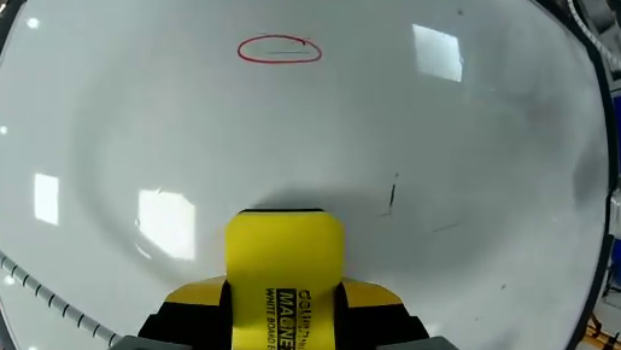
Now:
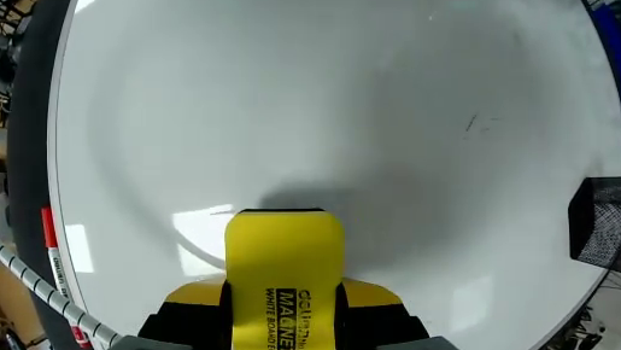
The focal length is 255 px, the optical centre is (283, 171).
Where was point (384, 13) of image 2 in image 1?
[138, 155]
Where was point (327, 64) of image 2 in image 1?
[81, 205]
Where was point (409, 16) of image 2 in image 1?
[166, 160]
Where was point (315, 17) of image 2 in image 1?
[84, 151]
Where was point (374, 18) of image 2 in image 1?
[126, 161]
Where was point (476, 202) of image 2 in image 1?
out of view
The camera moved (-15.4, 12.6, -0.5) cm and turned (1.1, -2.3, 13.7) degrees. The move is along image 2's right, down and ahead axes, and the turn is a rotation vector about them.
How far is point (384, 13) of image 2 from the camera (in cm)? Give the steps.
In image 1: (138, 155)
Lens distortion: too large to triangulate
Estimated depth ≈ 14.6 cm
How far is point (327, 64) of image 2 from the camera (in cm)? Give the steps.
In image 1: (81, 205)
Lens distortion: too large to triangulate
Estimated depth ≈ 14.7 cm
